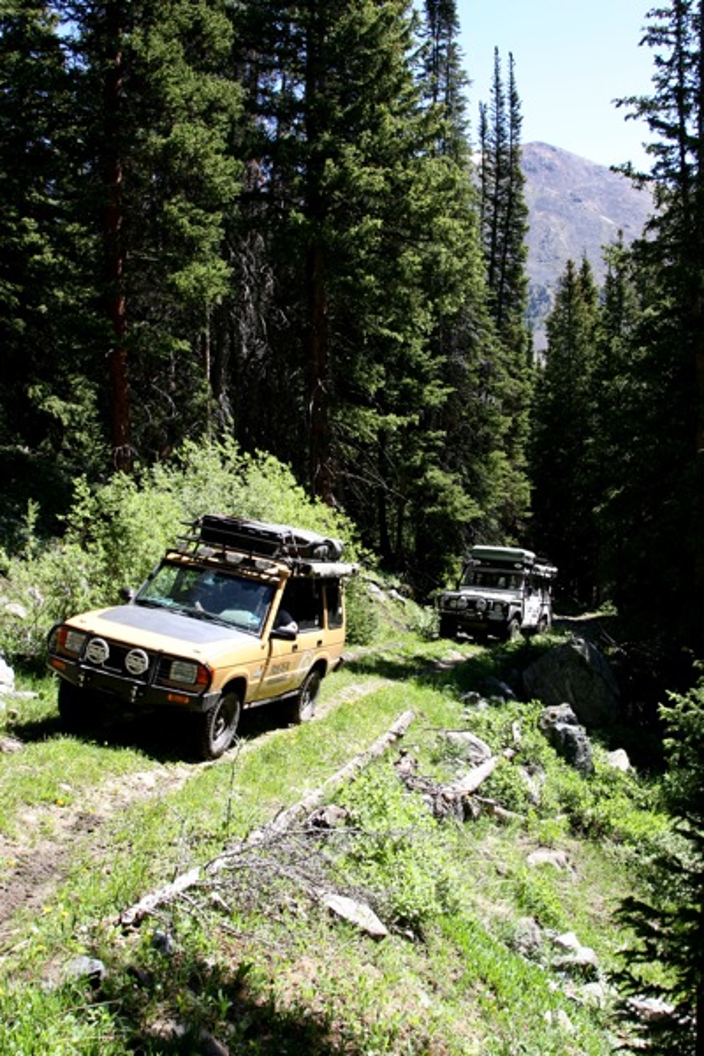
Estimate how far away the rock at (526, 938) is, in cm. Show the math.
Edges: (529, 917), (529, 959)
True size ≈ 36.3 cm
Apparent size = 959 - 917 = 42 px
Focal length ≈ 820 px
Depth = focal length × true size / apparent size = 820 × 36.3 / 42 = 708.7 cm
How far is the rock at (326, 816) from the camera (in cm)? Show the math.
Edges: (308, 822), (349, 813)
True size ≈ 37.4 cm
Apparent size = √((349 - 308)² + (822 - 813)²) = 42 px
Depth = focal length × true size / apparent size = 820 × 37.4 / 42 = 730.2 cm
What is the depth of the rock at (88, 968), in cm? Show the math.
Edges: (65, 970), (106, 971)
True size ≈ 21.3 cm
Apparent size = √((106 - 65)² + (971 - 970)²) = 41 px
Depth = focal length × true size / apparent size = 820 × 21.3 / 41 = 426.0 cm
